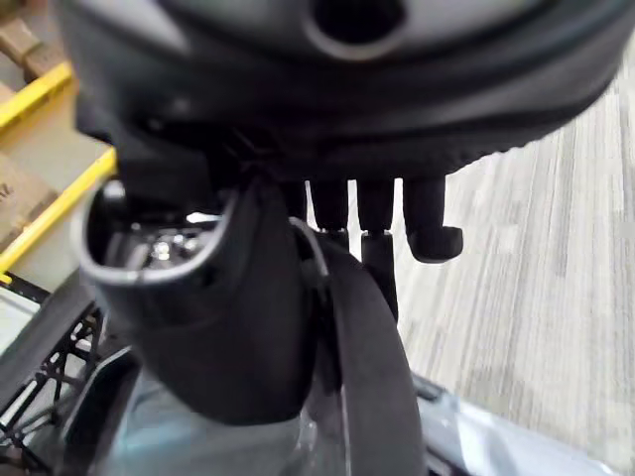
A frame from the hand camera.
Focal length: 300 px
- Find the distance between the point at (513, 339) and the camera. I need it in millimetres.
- 607 millimetres
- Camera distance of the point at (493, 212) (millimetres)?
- 777 millimetres
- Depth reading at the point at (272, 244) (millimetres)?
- 64 millimetres
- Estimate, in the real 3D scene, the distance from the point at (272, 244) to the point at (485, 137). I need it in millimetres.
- 51 millimetres
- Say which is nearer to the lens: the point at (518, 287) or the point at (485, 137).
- the point at (485, 137)
